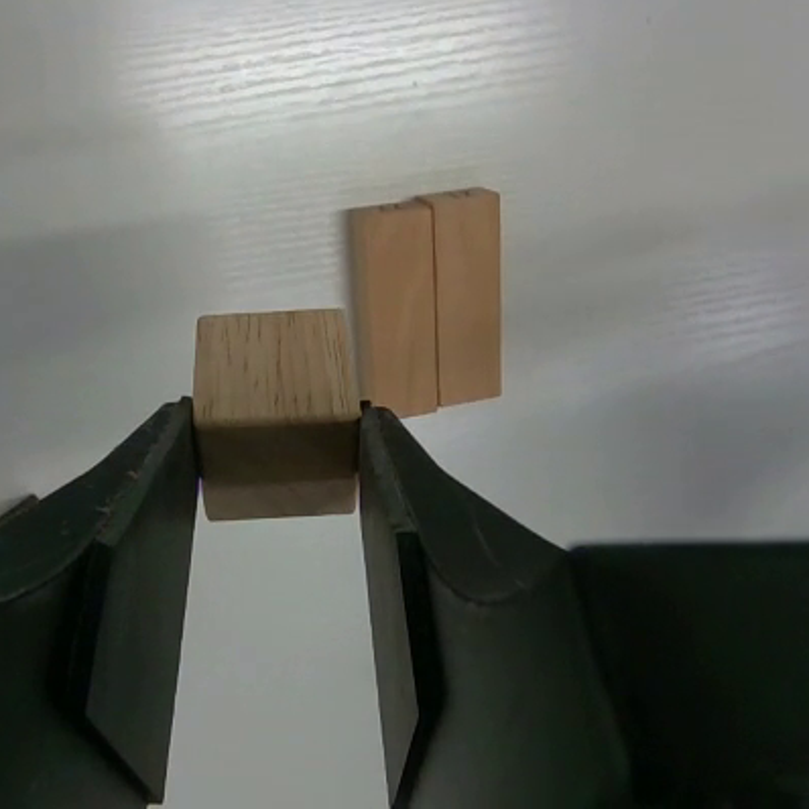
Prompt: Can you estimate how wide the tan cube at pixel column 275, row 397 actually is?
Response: 2.8 cm.

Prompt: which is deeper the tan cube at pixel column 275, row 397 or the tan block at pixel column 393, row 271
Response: The tan block.

